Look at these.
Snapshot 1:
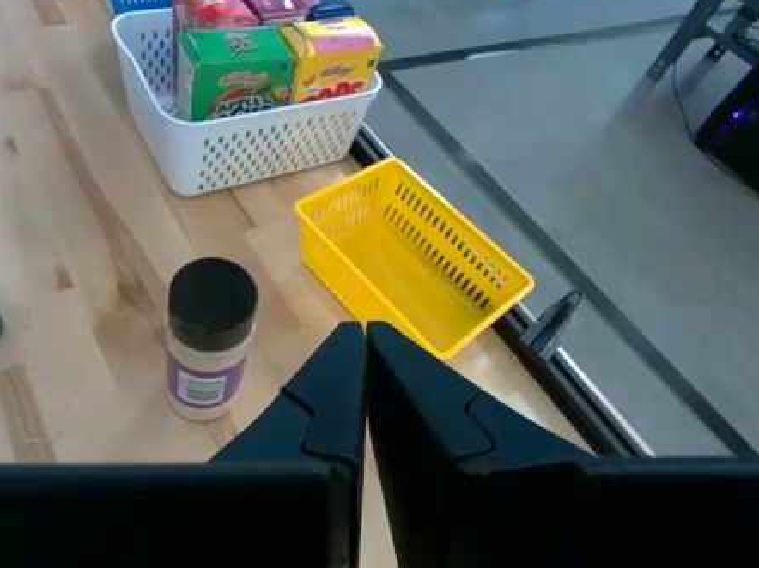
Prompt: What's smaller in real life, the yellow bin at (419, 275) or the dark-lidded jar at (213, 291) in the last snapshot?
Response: dark-lidded jar

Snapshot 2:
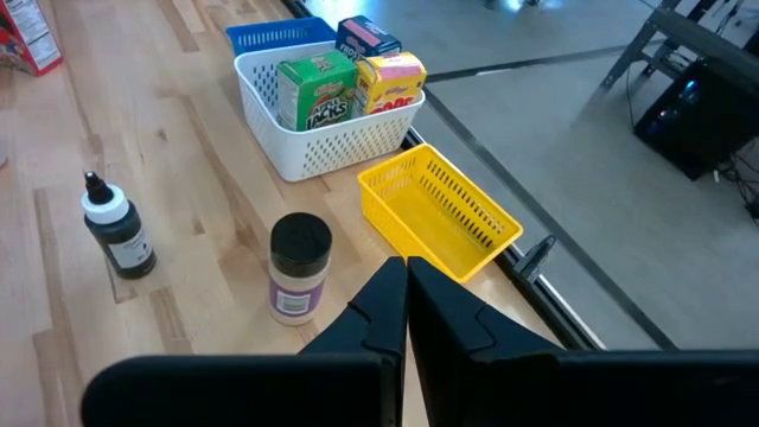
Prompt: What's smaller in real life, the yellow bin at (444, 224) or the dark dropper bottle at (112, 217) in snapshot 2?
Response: dark dropper bottle

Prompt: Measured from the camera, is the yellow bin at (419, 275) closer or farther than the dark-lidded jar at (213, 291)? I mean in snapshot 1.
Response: farther

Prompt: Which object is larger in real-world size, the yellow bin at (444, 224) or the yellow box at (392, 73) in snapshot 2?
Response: yellow bin

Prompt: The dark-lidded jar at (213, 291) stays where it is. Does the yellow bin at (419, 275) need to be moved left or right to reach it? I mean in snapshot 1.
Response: left

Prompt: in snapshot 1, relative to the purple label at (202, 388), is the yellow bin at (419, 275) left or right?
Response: right

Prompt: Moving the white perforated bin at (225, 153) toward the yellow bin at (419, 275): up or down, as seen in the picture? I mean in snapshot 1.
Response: down

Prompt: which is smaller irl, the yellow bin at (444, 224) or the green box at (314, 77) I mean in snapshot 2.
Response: green box

